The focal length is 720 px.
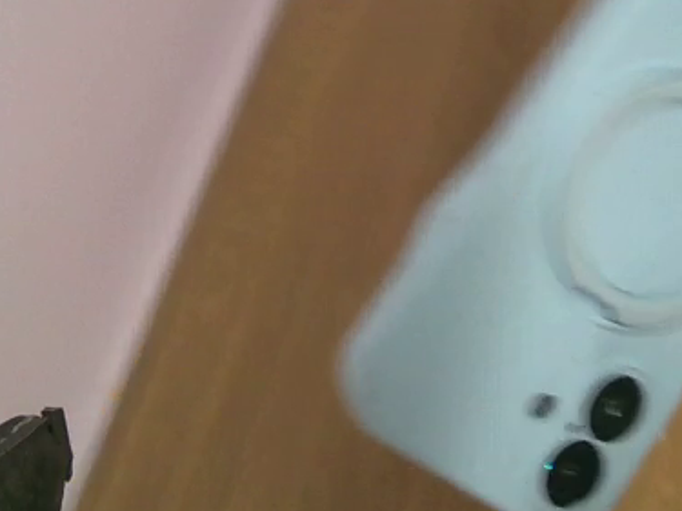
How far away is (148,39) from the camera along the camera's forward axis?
1.816ft

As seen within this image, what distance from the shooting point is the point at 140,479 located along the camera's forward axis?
488mm

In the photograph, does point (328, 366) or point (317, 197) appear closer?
point (328, 366)

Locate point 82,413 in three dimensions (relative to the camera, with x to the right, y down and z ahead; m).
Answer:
(-0.187, 0.114, 0.542)

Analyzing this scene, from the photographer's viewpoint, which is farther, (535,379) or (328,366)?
(328,366)

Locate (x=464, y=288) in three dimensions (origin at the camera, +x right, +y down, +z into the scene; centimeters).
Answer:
(2.5, 0.6, 14.4)

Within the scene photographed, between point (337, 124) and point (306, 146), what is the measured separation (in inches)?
1.14

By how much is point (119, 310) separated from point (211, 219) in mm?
98

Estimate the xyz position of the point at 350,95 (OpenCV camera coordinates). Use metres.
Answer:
(0.007, -0.117, 0.513)

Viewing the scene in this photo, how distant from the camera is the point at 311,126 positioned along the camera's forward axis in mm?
525

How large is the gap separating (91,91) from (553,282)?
1.496 ft

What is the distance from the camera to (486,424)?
150mm

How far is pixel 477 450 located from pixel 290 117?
425 millimetres

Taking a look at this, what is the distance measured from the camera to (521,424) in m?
0.152

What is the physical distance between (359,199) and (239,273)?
10.5cm

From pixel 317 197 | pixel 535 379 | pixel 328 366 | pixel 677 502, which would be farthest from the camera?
pixel 317 197

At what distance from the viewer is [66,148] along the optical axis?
1.684 ft

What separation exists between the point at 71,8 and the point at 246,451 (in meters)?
0.327

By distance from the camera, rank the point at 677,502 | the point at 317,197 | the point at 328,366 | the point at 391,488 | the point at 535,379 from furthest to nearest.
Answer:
the point at 317,197 → the point at 328,366 → the point at 391,488 → the point at 677,502 → the point at 535,379

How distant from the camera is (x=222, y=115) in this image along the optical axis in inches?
23.62

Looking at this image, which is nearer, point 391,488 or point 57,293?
point 391,488

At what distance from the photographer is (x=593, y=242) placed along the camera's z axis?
0.146 m

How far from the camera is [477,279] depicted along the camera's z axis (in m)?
0.144
